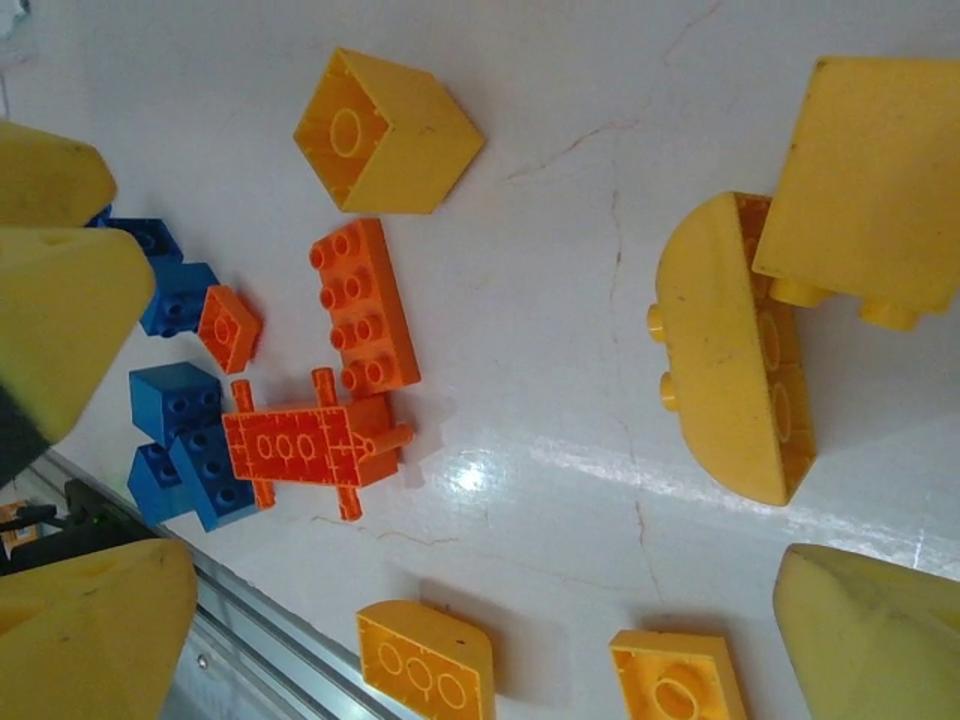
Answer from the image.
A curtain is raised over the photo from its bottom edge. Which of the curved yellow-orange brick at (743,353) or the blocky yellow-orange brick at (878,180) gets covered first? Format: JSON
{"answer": "the curved yellow-orange brick"}
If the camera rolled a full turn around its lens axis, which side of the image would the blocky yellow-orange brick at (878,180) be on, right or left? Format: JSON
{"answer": "right"}
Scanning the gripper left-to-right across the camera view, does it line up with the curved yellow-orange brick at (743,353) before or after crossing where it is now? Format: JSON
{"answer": "after"}
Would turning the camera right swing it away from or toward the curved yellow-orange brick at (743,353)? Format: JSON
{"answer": "toward"}
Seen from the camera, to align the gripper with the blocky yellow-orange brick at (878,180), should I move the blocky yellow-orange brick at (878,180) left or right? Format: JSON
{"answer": "left"}
